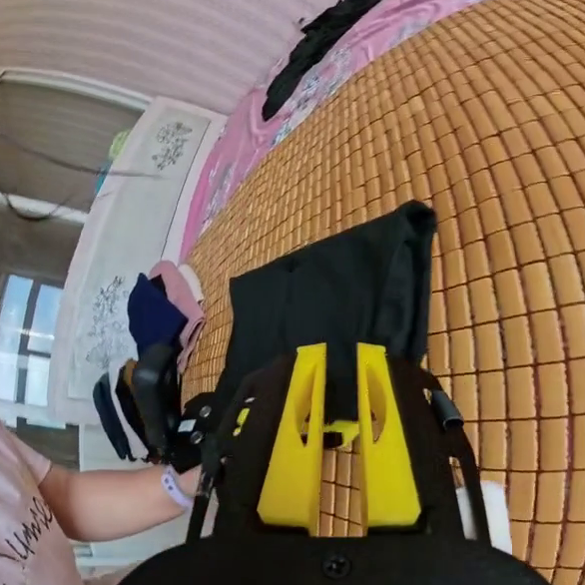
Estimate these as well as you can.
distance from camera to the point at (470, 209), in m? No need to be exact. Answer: The distance from the camera to the point at (470, 209) is 0.22m.
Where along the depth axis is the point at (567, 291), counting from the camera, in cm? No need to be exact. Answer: In this image, the depth of the point at (567, 291) is roughly 13cm.
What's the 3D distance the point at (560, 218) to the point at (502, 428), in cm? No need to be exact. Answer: The distance of the point at (560, 218) from the point at (502, 428) is about 17cm.
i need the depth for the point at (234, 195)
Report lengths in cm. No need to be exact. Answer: Along the camera's viewing axis, the point at (234, 195) is 85cm out.
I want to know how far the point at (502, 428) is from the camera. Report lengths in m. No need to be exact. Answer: The distance from the camera to the point at (502, 428) is 0.14m.
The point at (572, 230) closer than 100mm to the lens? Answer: No.
